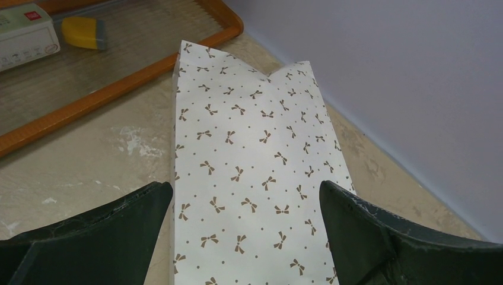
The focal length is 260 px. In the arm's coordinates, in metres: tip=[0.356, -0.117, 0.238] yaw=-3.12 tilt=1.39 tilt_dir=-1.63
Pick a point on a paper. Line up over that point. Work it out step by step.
Paper: at (259, 154)
Where the gripper would land: (194, 230)
Offset right in the image ≈ 0.064 m
Offset up in the image ≈ 0.091 m
Image right, in the arm's axes = (cos(yaw), sin(yaw)) = (cos(-3.12), sin(-3.12)) = (-1.000, -0.022)
Image up, in the arm's axes = (-sin(yaw), cos(yaw)) = (0.022, -1.000)
Move = offset right × image right + offset up × image up = 0.064 × (-1.000, -0.022) + 0.091 × (0.022, -1.000) = (-0.062, -0.092) m
New position = tip + move = (0.356, -0.117) + (-0.062, -0.092) = (0.294, -0.209) m
Length of the move = √((-0.062)² + (-0.092)²) = 0.111 m
Lined up before moving (within 0.02 m)? 0.111 ≥ 0.02, so no
